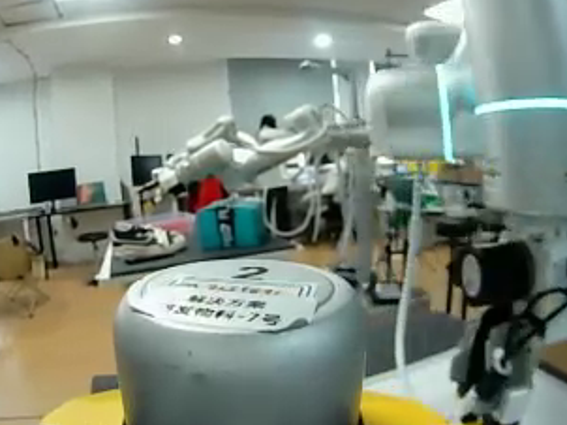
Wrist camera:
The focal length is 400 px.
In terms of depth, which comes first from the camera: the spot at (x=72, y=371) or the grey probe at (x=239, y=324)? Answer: Between the spot at (x=72, y=371) and the grey probe at (x=239, y=324), the lens is nearest to the grey probe at (x=239, y=324).
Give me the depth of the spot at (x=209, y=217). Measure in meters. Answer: In camera coordinates, the spot at (x=209, y=217) has a depth of 1.49 meters.
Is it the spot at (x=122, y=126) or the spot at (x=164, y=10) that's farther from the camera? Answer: Out of the spot at (x=122, y=126) and the spot at (x=164, y=10), the one further from the camera is the spot at (x=122, y=126).
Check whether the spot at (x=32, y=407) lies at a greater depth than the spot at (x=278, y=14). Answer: nope
